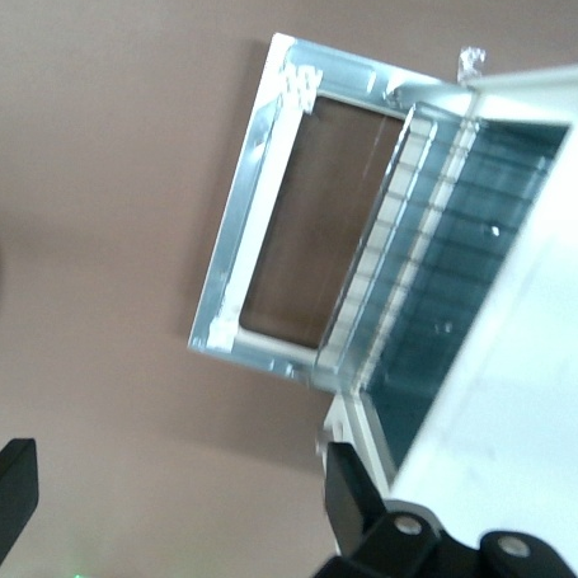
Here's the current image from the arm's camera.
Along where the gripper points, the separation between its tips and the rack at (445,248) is 281 millimeters.
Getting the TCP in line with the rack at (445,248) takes 204 millimeters right and 40 millimeters up.
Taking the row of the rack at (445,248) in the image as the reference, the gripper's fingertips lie below it.
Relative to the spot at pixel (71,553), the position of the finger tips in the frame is higher.
